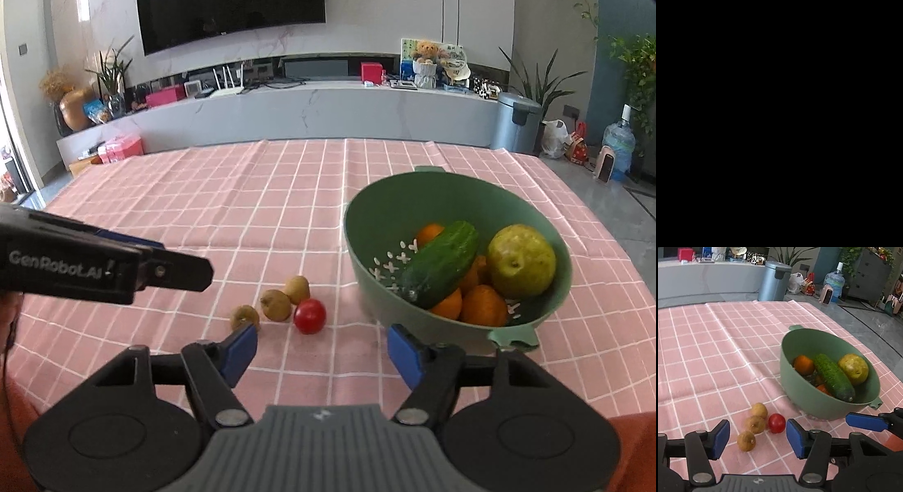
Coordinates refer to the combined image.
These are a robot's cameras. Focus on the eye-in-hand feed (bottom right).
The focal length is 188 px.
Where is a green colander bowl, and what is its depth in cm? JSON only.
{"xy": [789, 367], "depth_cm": 26.9}
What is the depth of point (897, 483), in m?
0.046
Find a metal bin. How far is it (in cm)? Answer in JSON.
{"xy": [774, 280], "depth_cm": 149.2}
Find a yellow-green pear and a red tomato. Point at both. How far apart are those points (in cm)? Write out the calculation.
Yellow-green pear: pixel (853, 368), depth ≈ 30.8 cm
Red tomato: pixel (776, 423), depth ≈ 27.0 cm
Offset across the image ≈ 16.8 cm
Depth offset = 30.8 − 27.0 = 3.8 cm
Total distance = √(offset across the image² + depth offset²) = √(16.8² + 3.8²) = 17.2 cm
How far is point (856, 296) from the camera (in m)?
2.546
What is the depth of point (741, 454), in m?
0.245
